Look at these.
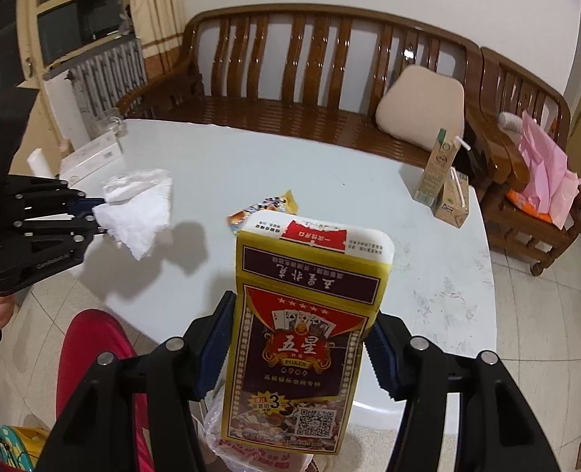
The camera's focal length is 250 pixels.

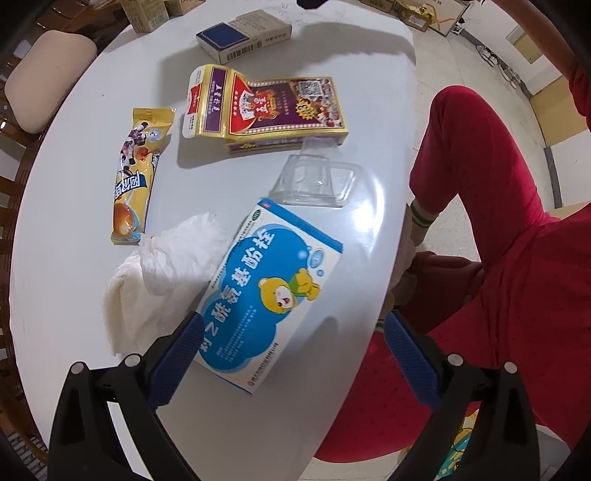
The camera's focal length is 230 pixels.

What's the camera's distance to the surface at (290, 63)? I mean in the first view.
Looks like 1117mm.
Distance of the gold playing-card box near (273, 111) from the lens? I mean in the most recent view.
Roughly 139mm.
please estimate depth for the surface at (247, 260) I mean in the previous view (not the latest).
Its depth is about 95mm.
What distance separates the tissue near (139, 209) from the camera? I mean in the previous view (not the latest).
I'd estimate 146mm.
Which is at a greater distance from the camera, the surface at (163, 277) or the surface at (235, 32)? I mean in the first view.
The farther one is the surface at (235, 32).
